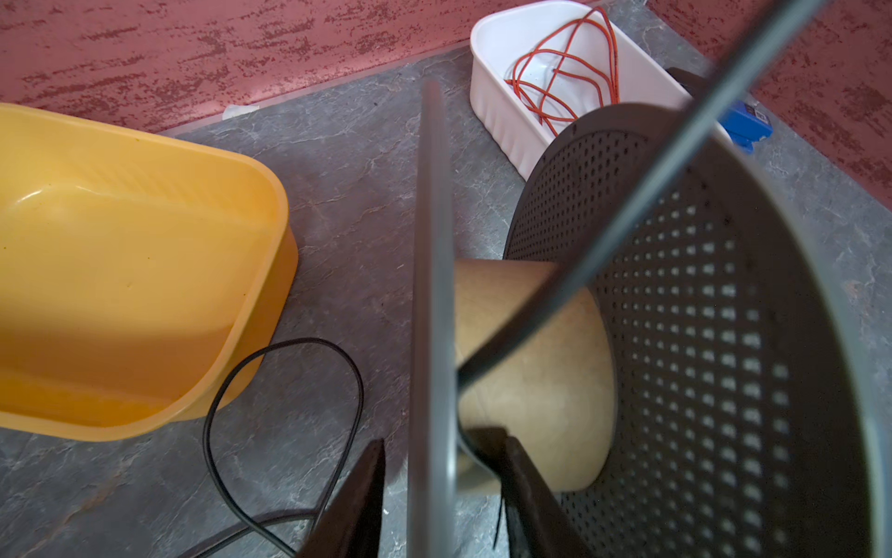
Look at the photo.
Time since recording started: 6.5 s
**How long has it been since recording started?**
It has been 6.5 s since recording started.

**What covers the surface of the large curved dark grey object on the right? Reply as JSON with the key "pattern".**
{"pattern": "rows of small holes"}

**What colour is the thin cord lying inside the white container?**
Orange-red

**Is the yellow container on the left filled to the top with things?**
No, the part of the yellow container that can be seen is empty.

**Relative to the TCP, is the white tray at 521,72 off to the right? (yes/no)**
Yes

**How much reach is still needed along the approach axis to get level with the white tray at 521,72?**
34.6 cm

